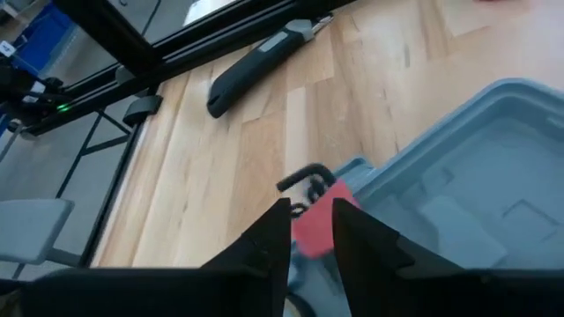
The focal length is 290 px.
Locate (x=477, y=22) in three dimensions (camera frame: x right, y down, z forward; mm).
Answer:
(136, -97, 200)

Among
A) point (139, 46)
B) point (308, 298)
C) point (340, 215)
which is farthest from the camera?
point (139, 46)

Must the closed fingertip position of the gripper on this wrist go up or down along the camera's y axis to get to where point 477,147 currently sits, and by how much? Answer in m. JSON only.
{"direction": "up", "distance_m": 0.025}

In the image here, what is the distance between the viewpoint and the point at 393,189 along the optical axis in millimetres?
162

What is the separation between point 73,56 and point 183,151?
277.3cm

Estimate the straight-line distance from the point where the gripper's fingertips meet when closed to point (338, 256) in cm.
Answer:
2.2

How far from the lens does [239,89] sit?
259mm

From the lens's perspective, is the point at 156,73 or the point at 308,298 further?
the point at 156,73

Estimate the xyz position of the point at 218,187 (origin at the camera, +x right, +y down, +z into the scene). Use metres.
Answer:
(-0.053, 0.023, 0.228)

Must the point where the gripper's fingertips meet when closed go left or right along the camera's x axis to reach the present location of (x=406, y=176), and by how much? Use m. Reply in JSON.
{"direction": "right", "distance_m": 0.059}

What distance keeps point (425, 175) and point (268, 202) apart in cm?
10.1

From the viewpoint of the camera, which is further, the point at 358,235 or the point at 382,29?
the point at 382,29

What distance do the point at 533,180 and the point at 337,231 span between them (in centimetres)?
10.8

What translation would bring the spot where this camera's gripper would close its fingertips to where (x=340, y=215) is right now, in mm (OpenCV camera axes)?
(7, -1, -19)

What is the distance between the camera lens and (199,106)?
30.1cm

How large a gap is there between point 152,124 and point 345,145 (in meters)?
0.235

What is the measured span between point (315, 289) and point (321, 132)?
10.8 centimetres

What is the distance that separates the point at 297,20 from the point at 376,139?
159 millimetres

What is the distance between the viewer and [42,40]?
7.410 feet

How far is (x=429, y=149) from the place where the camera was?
160mm

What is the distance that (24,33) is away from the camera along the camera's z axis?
2.252m

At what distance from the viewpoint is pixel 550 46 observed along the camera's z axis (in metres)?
0.168

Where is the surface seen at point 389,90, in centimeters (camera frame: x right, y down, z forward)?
(7.5, -4.9, 20.3)

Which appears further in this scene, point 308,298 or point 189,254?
point 189,254

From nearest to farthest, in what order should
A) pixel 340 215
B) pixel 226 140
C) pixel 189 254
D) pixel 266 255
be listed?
pixel 266 255 → pixel 340 215 → pixel 189 254 → pixel 226 140

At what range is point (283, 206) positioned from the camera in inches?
3.70

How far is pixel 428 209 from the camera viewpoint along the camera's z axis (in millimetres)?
147
